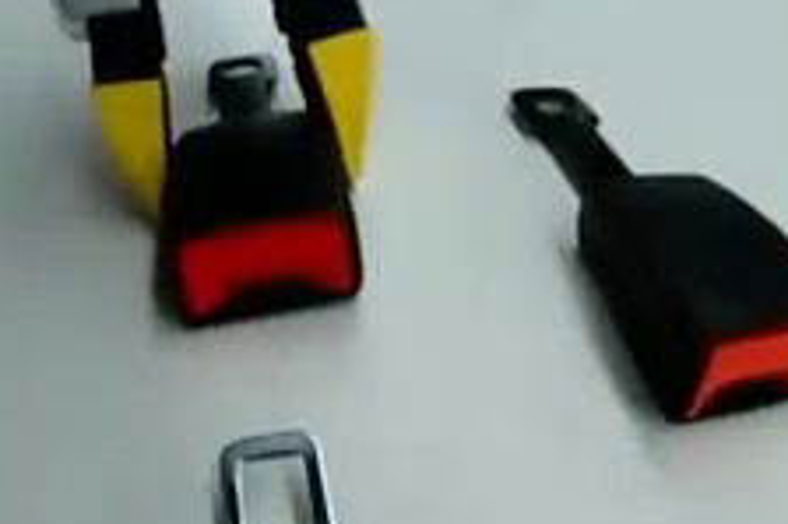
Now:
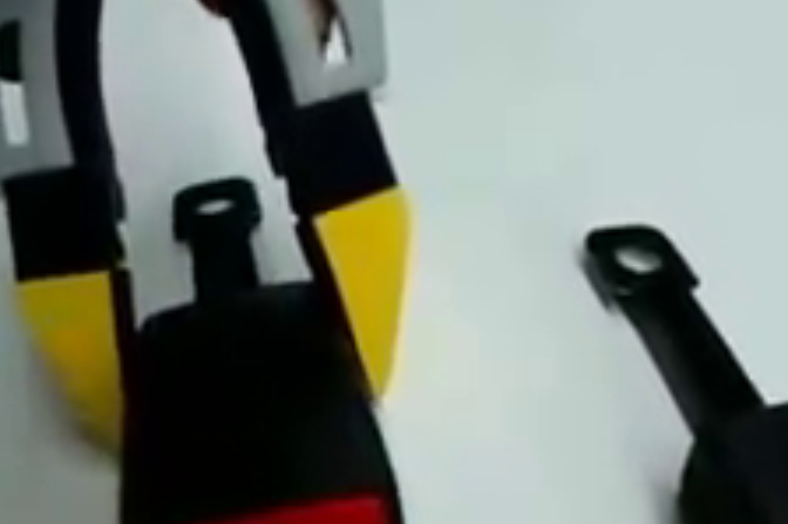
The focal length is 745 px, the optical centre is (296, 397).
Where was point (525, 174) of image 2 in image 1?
[471, 60]
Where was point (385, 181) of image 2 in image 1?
[357, 23]
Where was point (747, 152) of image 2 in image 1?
[660, 51]
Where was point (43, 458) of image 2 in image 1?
[93, 236]
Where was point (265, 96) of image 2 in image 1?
out of view
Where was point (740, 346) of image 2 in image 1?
[636, 167]
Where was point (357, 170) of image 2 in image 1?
[338, 17]
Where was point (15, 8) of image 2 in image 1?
out of view
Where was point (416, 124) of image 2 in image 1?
[386, 28]
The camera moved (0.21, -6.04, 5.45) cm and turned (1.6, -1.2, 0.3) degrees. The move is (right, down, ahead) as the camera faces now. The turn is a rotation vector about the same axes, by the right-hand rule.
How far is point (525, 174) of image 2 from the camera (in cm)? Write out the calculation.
Match in image 1: (471, 60)
Lens distortion: too large to triangulate
Estimated depth ~ 23.4 cm
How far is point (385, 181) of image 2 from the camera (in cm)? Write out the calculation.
Match in image 1: (357, 23)
Lens distortion: too large to triangulate
Estimated depth ~ 15.6 cm
